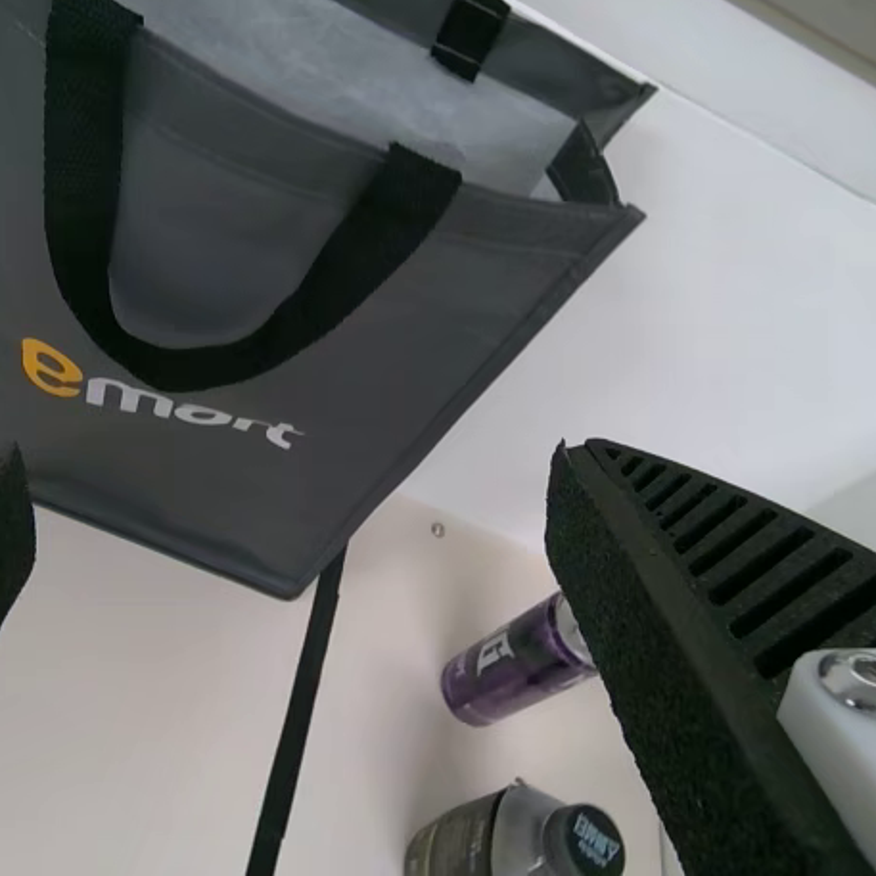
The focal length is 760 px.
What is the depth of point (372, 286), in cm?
26.7
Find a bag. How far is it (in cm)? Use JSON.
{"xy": [221, 309], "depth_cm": 31.3}
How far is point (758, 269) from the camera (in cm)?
44.7
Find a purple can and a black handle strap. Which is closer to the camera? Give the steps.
Purple can: pixel (537, 656), depth ~ 49.1 cm
Black handle strap: pixel (401, 206), depth ~ 24.7 cm
Comparison: 24.7 < 49.1
Closer to the camera: black handle strap
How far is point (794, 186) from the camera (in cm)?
40.9
